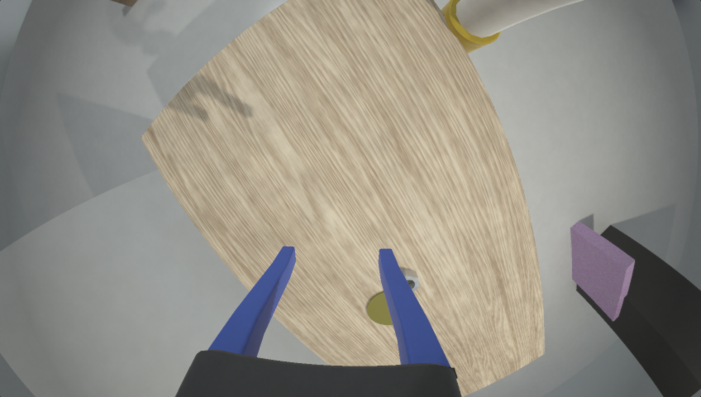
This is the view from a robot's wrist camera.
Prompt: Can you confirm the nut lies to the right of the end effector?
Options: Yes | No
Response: Yes

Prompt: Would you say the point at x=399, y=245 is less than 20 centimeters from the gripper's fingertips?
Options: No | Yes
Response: No

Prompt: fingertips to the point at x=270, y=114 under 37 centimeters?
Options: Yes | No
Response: Yes

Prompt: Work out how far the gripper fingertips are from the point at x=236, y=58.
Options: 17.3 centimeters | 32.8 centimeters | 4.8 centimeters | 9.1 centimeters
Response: 32.8 centimeters

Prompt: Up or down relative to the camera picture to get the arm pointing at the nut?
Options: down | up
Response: down

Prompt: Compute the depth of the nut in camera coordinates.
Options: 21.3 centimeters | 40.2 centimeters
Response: 40.2 centimeters

